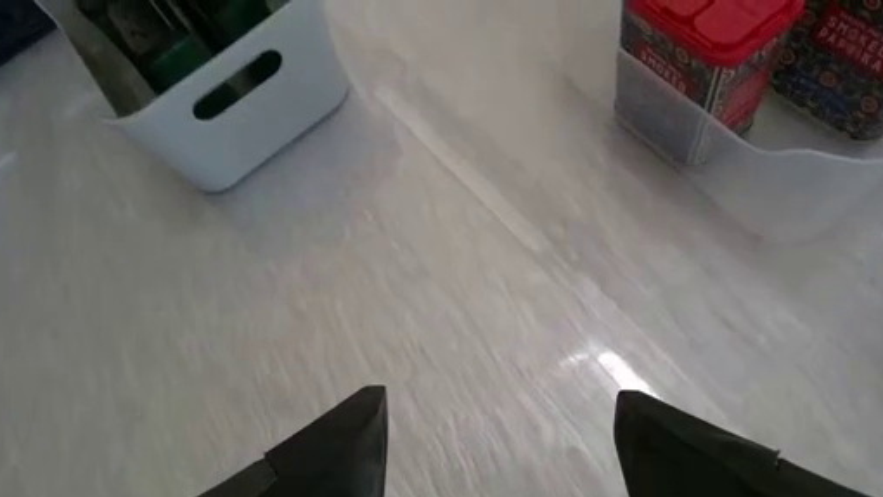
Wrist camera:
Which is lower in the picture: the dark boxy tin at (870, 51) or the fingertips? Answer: the fingertips
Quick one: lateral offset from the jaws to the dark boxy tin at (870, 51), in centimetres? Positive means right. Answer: 17.7
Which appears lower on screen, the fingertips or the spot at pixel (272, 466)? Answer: the spot at pixel (272, 466)
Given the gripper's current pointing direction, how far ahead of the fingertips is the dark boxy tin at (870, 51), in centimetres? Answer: 17.9
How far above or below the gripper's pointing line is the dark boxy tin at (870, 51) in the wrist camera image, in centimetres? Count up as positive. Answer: 8.0
